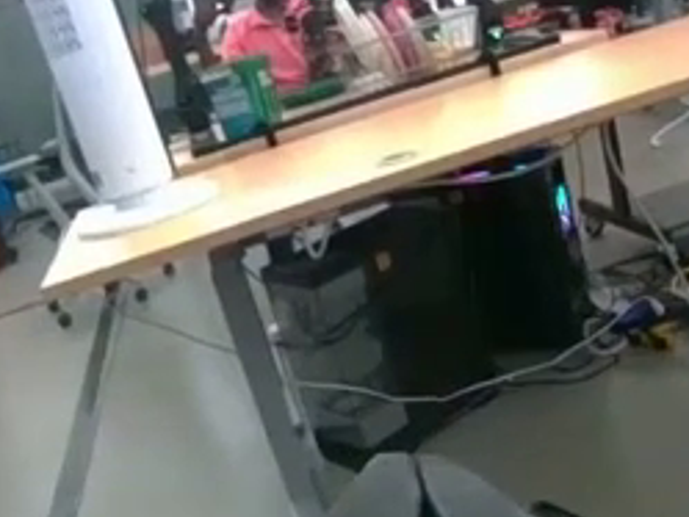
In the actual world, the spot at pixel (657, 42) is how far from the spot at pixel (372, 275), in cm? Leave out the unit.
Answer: 83.8
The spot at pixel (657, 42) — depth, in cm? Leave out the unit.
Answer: 209.6
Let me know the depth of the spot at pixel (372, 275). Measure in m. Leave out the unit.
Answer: 2.123
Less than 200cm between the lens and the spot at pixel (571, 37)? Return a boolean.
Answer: False
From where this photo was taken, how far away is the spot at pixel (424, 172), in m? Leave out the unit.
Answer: 1.580
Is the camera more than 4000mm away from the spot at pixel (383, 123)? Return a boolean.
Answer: False
